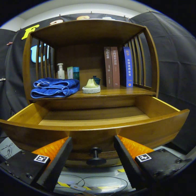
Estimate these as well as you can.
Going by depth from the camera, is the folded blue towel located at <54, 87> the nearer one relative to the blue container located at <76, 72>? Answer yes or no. yes
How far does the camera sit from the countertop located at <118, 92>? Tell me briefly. Estimated at 0.34 metres.
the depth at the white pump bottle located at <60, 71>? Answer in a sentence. The camera is 0.49 metres from the white pump bottle located at <60, 71>.
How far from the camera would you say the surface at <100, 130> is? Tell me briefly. 0.13 metres from the camera.
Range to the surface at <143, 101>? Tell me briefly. 0.38 metres or so.
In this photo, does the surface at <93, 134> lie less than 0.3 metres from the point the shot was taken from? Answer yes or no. yes
